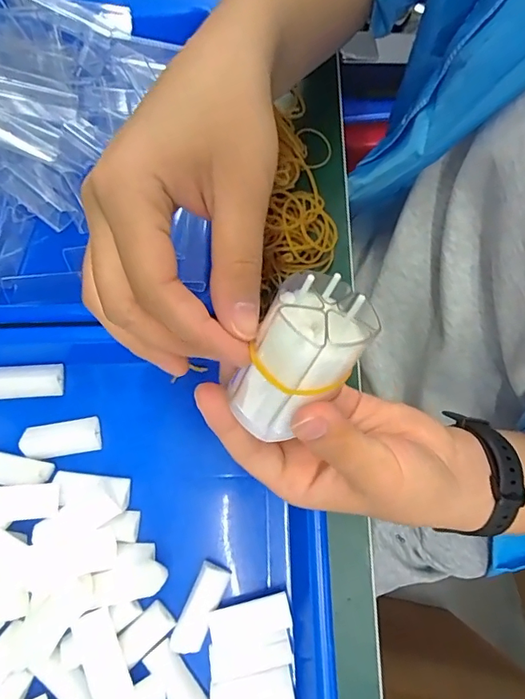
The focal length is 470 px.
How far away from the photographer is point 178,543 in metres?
0.287

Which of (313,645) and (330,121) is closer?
(313,645)

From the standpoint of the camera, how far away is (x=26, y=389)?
305 millimetres

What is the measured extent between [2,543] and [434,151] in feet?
1.097

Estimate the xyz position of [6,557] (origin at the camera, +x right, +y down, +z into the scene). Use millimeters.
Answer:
(-138, 112, 254)

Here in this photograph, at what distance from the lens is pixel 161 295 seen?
0.542ft

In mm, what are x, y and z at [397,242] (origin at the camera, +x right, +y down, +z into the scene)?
(103, -81, 360)

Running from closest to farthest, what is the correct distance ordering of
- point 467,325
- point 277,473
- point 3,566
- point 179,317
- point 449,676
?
point 179,317, point 277,473, point 3,566, point 467,325, point 449,676

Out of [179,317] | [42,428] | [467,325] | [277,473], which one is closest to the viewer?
[179,317]

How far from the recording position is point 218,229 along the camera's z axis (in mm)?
178

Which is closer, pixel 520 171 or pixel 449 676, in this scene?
pixel 520 171

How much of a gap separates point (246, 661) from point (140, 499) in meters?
0.109

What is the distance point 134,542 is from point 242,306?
18.2cm

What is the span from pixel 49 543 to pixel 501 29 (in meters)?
0.347

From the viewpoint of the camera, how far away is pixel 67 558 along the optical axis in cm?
25.9

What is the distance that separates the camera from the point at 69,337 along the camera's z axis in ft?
0.983

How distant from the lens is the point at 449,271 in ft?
1.033

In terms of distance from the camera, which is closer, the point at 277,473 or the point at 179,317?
the point at 179,317

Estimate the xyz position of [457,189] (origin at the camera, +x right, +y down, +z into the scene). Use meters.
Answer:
(0.117, -0.096, 0.283)

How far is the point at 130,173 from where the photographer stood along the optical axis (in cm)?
15.7

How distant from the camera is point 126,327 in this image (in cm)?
18.1

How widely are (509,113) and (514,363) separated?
13.8 cm

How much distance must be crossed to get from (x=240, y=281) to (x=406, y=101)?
25.7 cm
